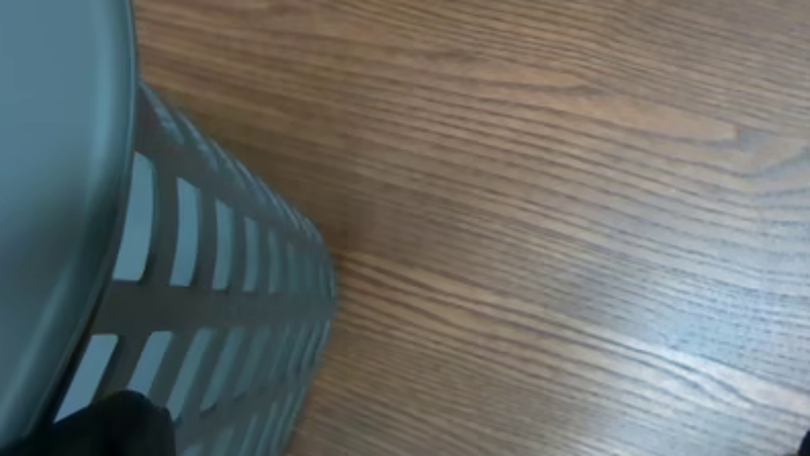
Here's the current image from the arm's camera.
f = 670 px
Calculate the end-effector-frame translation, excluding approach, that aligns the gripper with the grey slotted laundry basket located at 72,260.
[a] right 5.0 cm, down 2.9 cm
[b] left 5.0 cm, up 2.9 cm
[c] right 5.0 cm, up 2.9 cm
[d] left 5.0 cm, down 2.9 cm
[b] left 5.0 cm, up 2.9 cm
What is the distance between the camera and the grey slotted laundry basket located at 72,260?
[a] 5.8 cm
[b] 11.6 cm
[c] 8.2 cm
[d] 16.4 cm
[c] 8.2 cm
